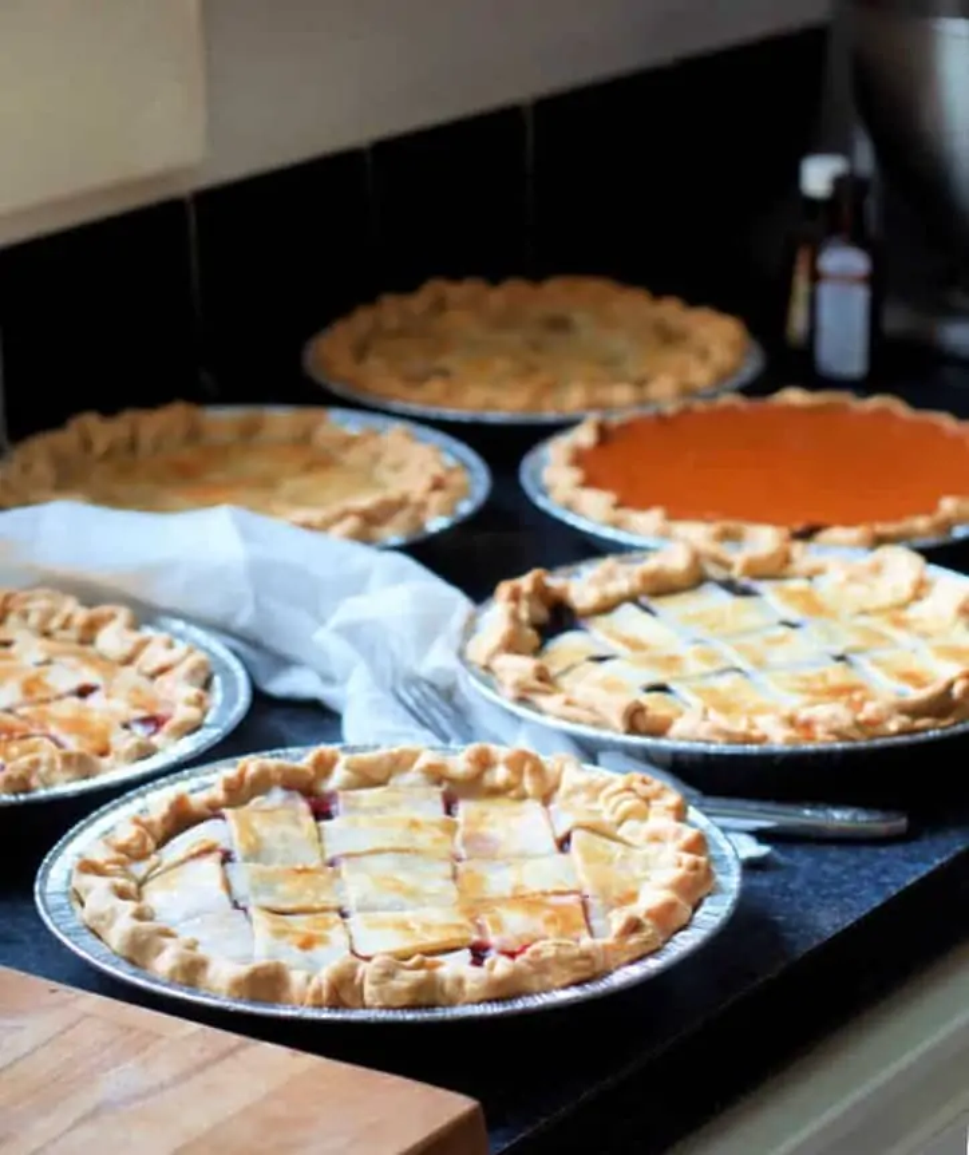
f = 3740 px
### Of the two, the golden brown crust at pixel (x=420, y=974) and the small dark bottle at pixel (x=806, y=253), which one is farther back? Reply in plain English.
The small dark bottle, it's more distant.

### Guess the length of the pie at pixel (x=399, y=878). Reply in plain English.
0.7 feet or so.

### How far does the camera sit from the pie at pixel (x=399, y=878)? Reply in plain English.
About 4.4 feet.

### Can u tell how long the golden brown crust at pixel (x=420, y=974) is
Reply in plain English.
I'd say 0.7 feet.

